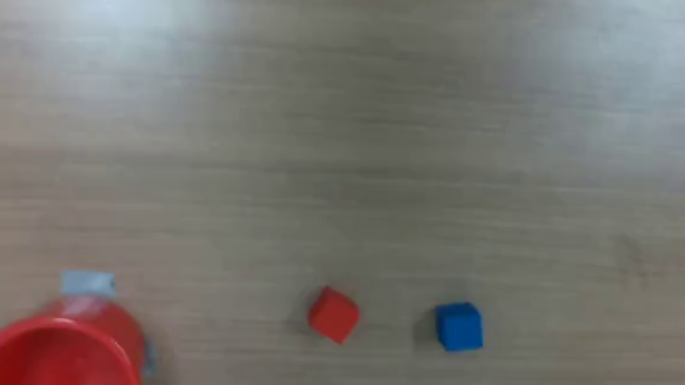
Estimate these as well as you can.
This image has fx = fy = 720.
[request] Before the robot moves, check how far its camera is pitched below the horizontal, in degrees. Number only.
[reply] 79
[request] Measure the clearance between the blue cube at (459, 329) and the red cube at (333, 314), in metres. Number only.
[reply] 0.06
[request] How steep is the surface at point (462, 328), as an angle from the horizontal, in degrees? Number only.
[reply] 6
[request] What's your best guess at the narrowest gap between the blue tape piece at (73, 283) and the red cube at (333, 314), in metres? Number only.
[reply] 0.13
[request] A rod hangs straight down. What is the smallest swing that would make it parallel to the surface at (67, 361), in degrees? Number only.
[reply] 81
